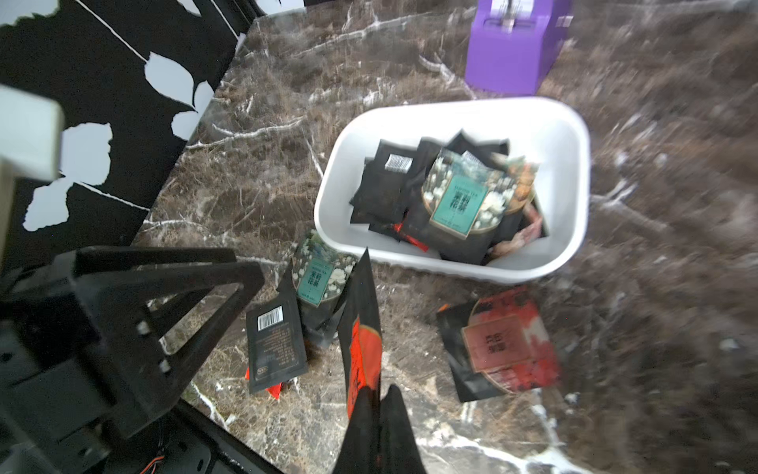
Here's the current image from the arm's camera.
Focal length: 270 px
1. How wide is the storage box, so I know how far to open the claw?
16.8 centimeters
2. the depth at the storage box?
25.4 centimeters
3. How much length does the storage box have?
24.4 centimeters
